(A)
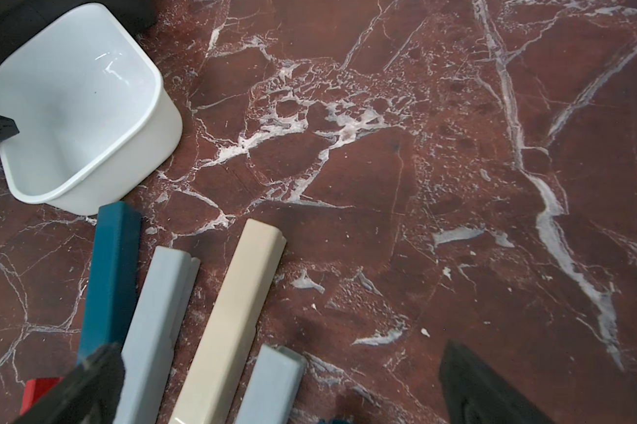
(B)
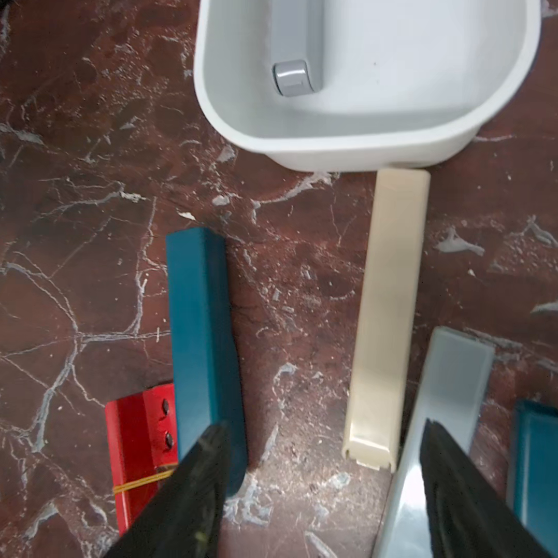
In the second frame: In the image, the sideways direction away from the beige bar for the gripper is left.
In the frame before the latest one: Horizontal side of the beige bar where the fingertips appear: right
